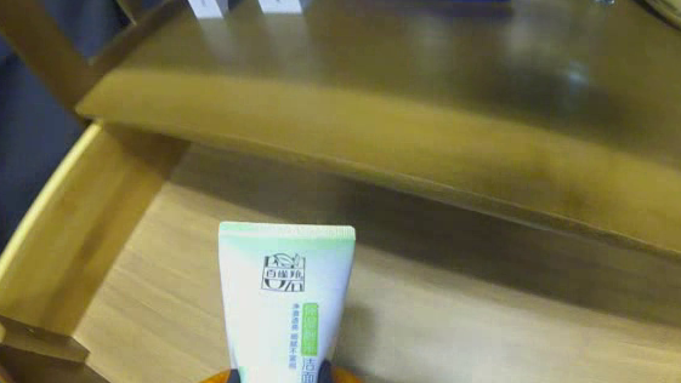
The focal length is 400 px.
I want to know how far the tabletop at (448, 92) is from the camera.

About 205 millimeters from the camera.

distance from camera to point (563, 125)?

Roughly 181 millimeters from the viewpoint.

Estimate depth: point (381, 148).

That's 188 millimeters.

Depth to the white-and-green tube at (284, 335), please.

Maybe 127 millimeters.

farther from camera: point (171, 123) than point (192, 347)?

No.

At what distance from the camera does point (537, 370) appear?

Close to 214 millimeters.

